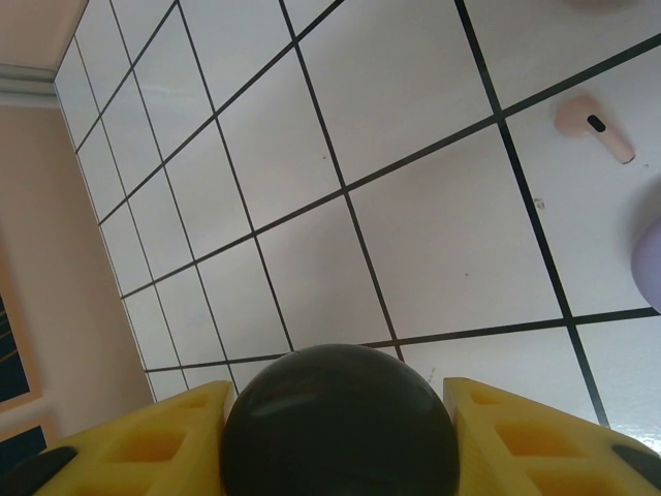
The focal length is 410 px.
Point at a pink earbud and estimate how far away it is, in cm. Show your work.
Pixel: (579, 118)
Edges: (559, 107), (626, 139)
Size in the image = sqrt((626 - 559)^2 + (139 - 107)^2) = 74 px
Physical size: about 2.8 cm
Distance = focal length * physical size / size in the image = 410 * 2.8 / 74 = 15.5 cm
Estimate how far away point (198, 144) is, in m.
0.348
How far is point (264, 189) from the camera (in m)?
0.304
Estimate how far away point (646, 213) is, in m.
0.160
